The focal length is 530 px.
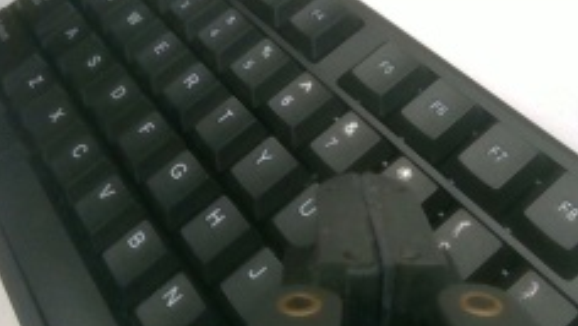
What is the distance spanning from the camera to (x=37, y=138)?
19.1cm

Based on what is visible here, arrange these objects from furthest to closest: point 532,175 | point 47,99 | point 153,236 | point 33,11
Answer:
point 33,11, point 47,99, point 153,236, point 532,175

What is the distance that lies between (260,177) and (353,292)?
0.078m

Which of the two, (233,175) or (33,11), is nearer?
(233,175)

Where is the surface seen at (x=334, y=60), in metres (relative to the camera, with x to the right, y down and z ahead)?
(0.015, -0.033, 0.172)

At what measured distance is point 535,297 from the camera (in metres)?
0.096

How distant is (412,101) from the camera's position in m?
0.154

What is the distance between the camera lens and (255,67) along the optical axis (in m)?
0.178

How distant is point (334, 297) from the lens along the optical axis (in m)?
0.070

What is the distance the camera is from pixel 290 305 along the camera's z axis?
0.070m

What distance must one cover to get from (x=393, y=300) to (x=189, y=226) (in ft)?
0.290

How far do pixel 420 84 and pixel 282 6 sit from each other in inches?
2.33

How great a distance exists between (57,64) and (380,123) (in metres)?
0.135

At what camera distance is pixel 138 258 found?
150mm

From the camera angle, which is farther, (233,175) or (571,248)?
(233,175)

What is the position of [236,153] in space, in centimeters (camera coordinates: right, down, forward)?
(-1.6, -0.3, 16.4)

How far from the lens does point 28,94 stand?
0.678 feet

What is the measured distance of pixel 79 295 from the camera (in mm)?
146

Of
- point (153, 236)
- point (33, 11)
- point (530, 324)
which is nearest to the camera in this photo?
point (530, 324)

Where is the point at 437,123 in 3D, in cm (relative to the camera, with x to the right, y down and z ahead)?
(4.0, -1.1, 14.4)

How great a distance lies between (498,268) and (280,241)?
0.052m

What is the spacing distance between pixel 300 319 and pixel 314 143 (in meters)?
0.094

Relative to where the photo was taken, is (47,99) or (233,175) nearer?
(233,175)
